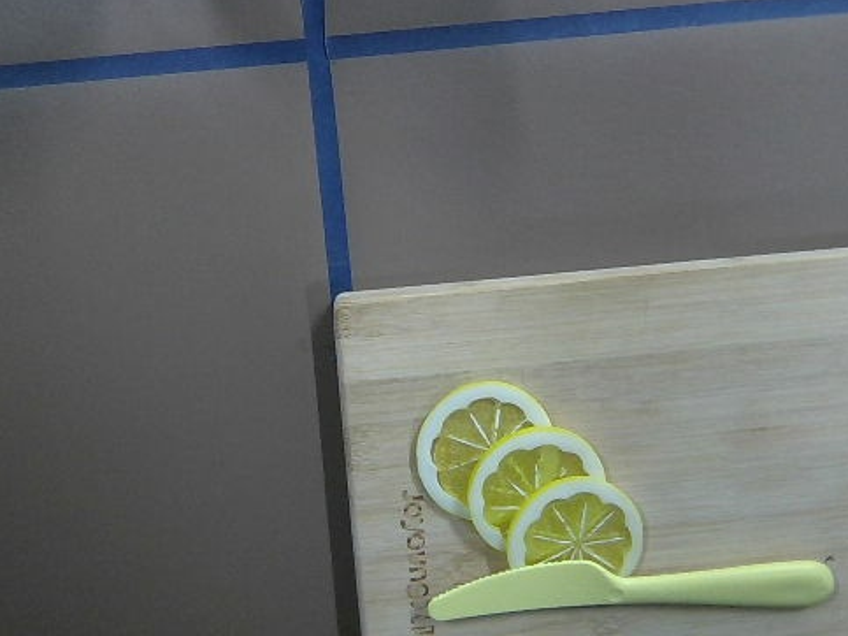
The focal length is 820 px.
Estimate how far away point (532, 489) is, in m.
0.341
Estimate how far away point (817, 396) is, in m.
0.350
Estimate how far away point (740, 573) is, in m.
0.349
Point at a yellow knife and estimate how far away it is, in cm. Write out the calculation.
Position in the image: (576, 582)
Endpoints: (444, 592), (833, 578)
Span in pixels = sqrt((833 - 444)^2 + (592 - 578)^2) = 389 px
Actual span ≈ 16.8 cm
Depth = focal length * actual span / span in pixels = 820 * 16.8 / 389 = 35.4 cm
